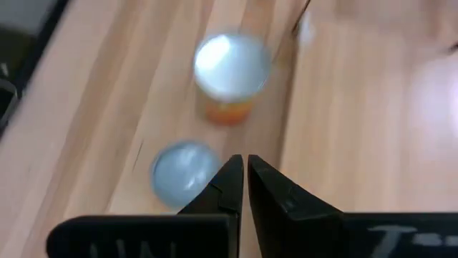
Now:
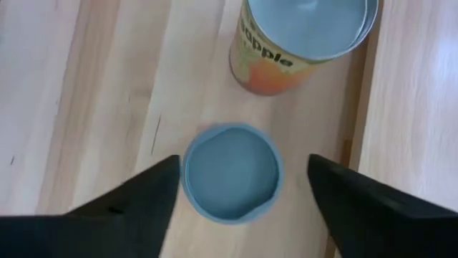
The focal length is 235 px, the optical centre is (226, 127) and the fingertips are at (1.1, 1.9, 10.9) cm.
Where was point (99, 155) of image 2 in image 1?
[94, 166]
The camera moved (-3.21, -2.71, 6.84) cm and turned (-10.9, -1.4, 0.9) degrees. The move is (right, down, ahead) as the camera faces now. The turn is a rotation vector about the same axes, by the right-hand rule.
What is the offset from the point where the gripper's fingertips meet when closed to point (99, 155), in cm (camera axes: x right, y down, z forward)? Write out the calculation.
In image 1: (94, 166)
Lens distortion: small
Without the rotation = (94, 166) rotated by (10.9, 1.4, -0.9) degrees = (103, 123)
Shift in y = 123 - 155 = -32 px
Pixels from centre = 123 - 127 = -4 px
Depth = (focal length * move down - pixels from centre * move ahead) / shift = (235 * (-2.71) - (-4) * 6.84) / (-32) = (-636.85 - (-27.36)) / (-32) = -609.49 / (-32) = 19.0 cm
Right of the camera: about -10.4 cm
Down from the camera: about 2.3 cm
Offset = (right, down, depth) - fingertips = (-10.4, 2.3, 19.0) - (1.1, 1.9, 10.9) = (-11.5, 0.4, 8.1) cm
Between the fingers? no
